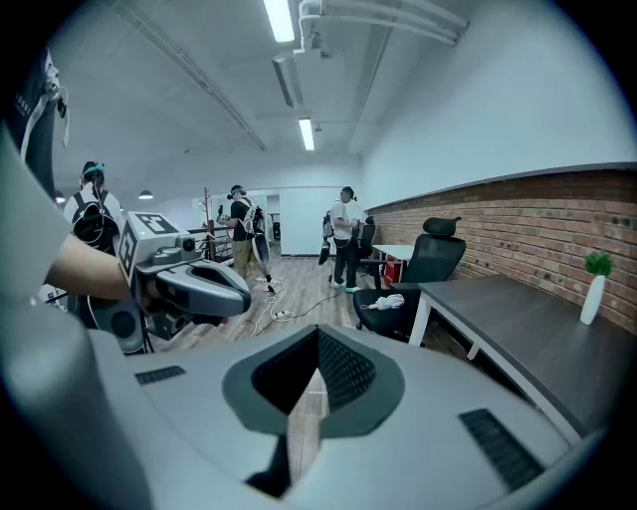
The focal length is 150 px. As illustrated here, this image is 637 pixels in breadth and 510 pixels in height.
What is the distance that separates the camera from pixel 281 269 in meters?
3.488

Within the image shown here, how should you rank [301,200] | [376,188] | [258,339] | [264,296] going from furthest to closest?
[301,200] → [376,188] → [264,296] → [258,339]

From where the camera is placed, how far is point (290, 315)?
1725 mm

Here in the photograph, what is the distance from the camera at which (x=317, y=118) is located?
2.579m

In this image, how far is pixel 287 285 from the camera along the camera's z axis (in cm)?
259.8

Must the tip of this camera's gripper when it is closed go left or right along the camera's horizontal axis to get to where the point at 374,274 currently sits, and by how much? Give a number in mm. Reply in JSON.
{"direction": "right", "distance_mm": 547}

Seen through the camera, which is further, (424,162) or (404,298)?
(424,162)

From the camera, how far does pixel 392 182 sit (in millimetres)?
2317

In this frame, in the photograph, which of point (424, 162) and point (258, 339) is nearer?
point (258, 339)

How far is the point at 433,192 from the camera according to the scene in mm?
1392

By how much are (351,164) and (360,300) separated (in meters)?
4.242

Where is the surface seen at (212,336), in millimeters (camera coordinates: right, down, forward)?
(-1073, 882, 1237)

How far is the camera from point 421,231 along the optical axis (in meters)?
1.787

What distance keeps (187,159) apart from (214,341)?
19.738 ft

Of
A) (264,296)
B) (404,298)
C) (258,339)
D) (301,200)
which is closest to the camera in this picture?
(258,339)

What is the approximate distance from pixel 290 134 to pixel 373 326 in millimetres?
4436

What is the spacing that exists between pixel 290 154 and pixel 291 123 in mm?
1268

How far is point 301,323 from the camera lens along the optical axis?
5.172 ft

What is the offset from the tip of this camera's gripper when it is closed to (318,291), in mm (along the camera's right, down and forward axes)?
(37, 613, 2280)

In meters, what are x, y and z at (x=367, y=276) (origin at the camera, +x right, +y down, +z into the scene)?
(1.030, 0.532, 2.946)

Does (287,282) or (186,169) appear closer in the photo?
(287,282)

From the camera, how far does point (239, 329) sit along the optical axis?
4.597ft

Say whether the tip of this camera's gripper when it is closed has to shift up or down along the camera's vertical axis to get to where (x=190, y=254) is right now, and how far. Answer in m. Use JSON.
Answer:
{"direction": "up", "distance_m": 0.047}

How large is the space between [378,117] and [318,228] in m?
3.194

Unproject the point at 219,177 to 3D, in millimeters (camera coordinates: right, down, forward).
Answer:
(-3223, -2394, 4176)

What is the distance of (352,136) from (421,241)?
3.389m

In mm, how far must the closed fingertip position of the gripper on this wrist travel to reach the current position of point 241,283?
106
